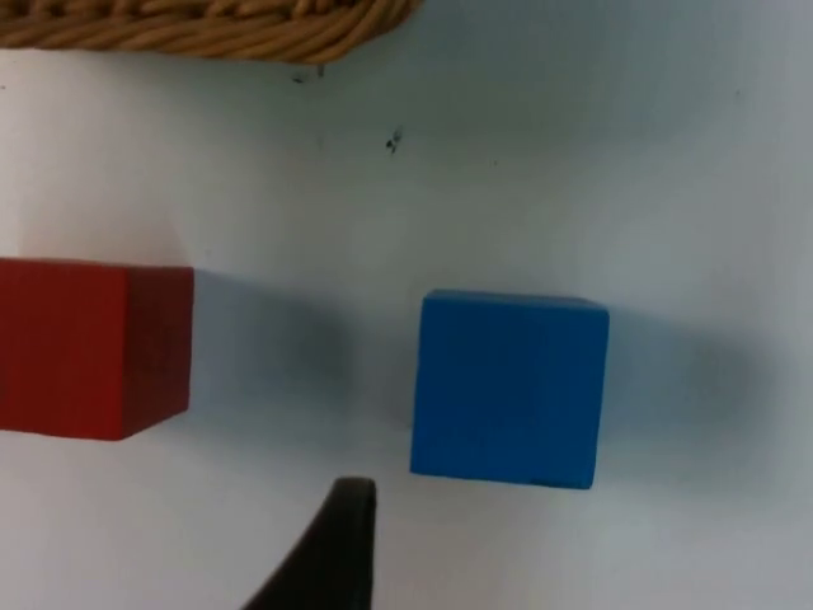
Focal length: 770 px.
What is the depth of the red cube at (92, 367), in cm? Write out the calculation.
Real size: about 4.9 cm
Endpoints: (89, 437), (97, 264)
Apparent size = sqrt((97 - 89)^2 + (437 - 264)^2) = 173 px
Depth = focal length * real size / apparent size = 770 * 4.9 / 173 = 21.8 cm
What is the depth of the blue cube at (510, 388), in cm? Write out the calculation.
Real size: about 4.9 cm
Endpoints: (417, 381), (601, 395)
Apparent size = sqrt((601 - 417)^2 + (395 - 381)^2) = 185 px
Depth = focal length * real size / apparent size = 770 * 4.9 / 185 = 20.4 cm
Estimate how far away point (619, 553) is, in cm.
26.0
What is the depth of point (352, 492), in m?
0.11
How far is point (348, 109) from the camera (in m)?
0.26
